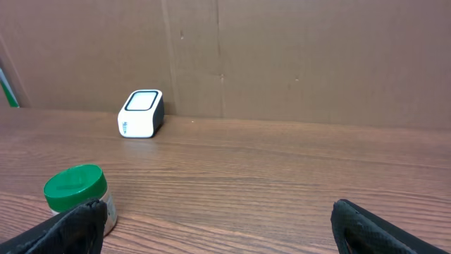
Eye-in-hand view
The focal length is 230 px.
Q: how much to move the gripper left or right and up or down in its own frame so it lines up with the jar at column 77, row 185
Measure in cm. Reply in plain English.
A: The in-plane displacement from the gripper axis to the jar at column 77, row 185 amounts to 17.8 cm to the left and 11.0 cm down.
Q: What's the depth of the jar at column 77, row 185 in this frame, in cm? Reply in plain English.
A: Somewhere near 27.6 cm.
